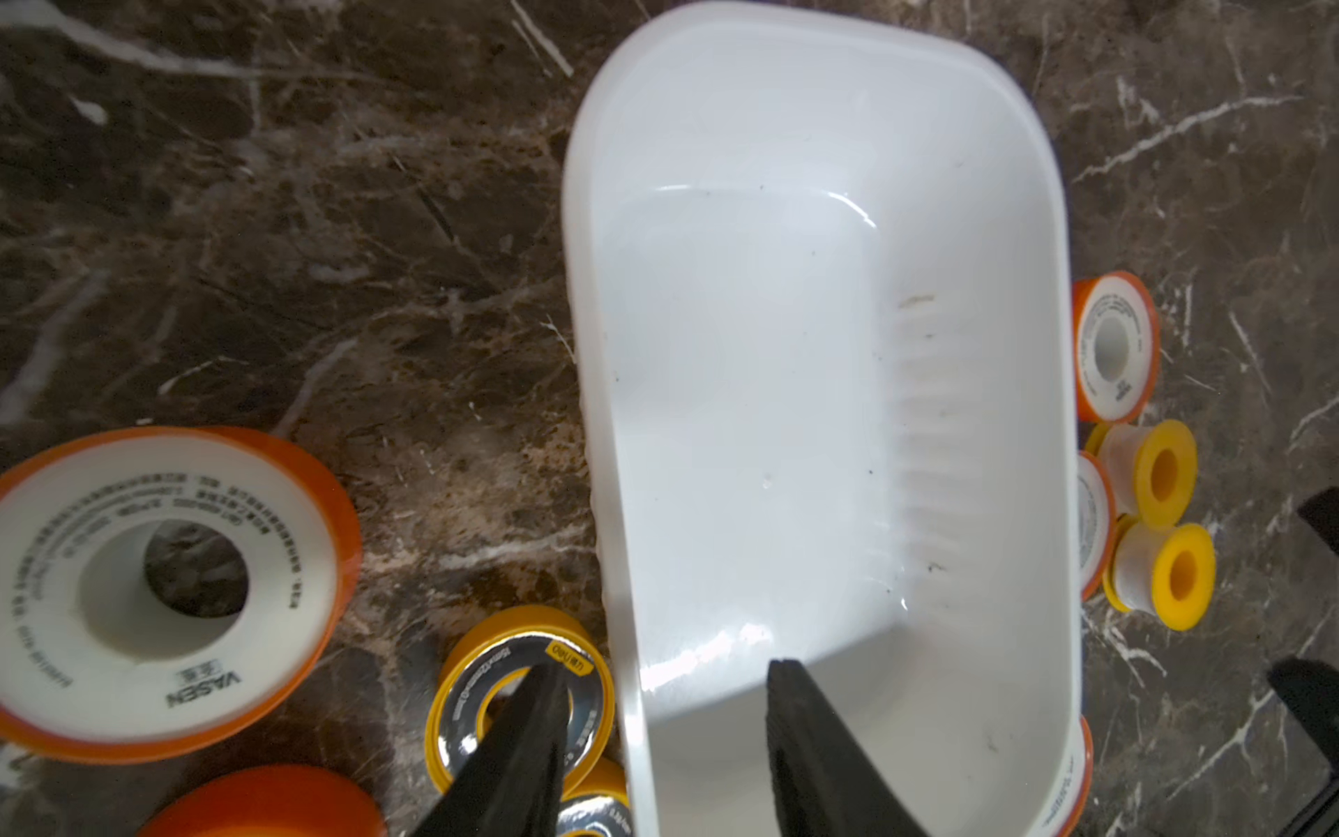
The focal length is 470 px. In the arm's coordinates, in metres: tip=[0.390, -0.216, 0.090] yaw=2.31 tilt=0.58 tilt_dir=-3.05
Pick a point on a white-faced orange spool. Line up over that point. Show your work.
White-faced orange spool: pixel (132, 681)
Where the gripper would land: (644, 654)
Offset right in the image ≈ -0.109 m
Offset up in the image ≈ -0.006 m
Image right, in the arm's axes = (cos(yaw), sin(yaw)) = (cos(2.31), sin(2.31)) = (-0.674, 0.739)
Image up, in the arm's axes = (-sin(yaw), cos(yaw)) = (-0.739, -0.674)
Move = offset right · image right + offset up · image up = -0.109 · (-0.674, 0.739) + (-0.006) · (-0.739, -0.674) = (0.078, -0.077) m
Target = tip + move = (0.390, -0.216) + (0.078, -0.077) = (0.468, -0.293) m
Distance to move = √(0.078² + (-0.077)²) = 0.110 m
Lined up before moving (within 0.02 m)? 0.110 ≥ 0.02, so no
